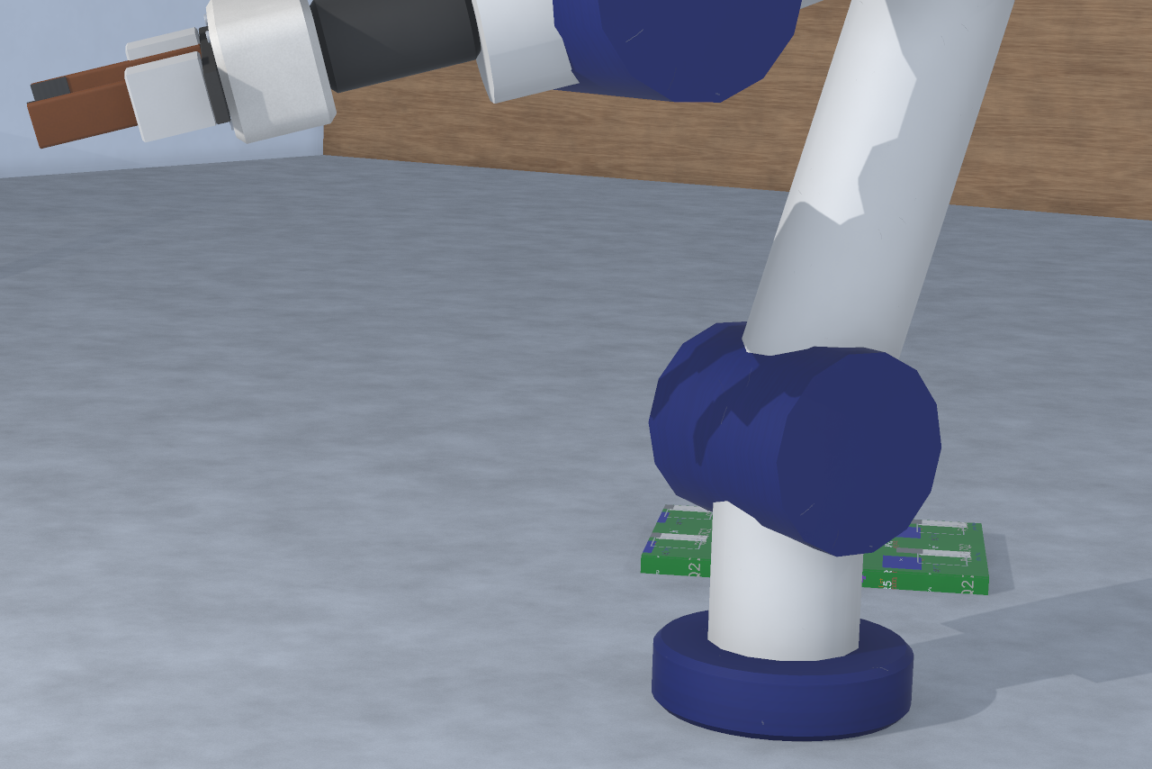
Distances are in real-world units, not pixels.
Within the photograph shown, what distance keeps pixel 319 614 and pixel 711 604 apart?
279 millimetres

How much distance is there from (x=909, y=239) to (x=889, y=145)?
50mm

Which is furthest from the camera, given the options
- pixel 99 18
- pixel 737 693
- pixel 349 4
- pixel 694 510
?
pixel 99 18

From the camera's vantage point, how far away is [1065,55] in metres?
4.11

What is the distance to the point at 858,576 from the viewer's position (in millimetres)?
1200

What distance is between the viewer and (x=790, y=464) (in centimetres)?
113.4

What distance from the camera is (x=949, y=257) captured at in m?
3.38

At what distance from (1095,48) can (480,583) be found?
2.90 metres

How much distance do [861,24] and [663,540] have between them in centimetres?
46.3

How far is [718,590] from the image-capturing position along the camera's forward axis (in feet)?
3.95

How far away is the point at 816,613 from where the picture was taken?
1181 mm

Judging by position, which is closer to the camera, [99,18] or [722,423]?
[722,423]

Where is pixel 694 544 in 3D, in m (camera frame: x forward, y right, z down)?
(1.525, 0.079, 0.107)

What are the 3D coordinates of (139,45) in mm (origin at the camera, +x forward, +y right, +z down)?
(980, -188, -146)

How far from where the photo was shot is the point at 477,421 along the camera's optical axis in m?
2.00

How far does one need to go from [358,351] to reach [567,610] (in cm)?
100.1

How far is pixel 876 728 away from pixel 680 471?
0.17 meters

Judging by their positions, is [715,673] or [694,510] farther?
[694,510]

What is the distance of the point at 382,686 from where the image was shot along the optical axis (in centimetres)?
123.6

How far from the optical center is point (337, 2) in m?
0.96

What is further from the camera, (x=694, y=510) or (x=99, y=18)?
(x=99, y=18)

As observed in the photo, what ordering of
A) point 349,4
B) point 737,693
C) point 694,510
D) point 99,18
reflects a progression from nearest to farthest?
point 349,4, point 737,693, point 694,510, point 99,18

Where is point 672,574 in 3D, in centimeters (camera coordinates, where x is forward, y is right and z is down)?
(149.0, 6.3, 12.4)
